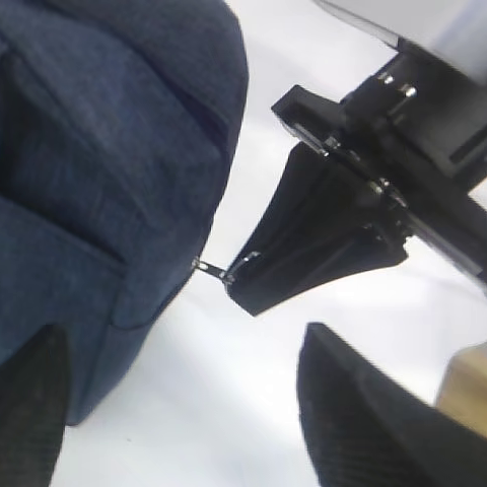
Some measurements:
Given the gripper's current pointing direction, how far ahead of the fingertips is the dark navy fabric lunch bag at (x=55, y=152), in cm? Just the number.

7.7

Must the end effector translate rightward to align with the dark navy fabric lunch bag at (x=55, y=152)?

no

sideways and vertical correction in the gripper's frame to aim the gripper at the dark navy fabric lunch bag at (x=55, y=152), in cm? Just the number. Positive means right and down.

-4.6, -3.7

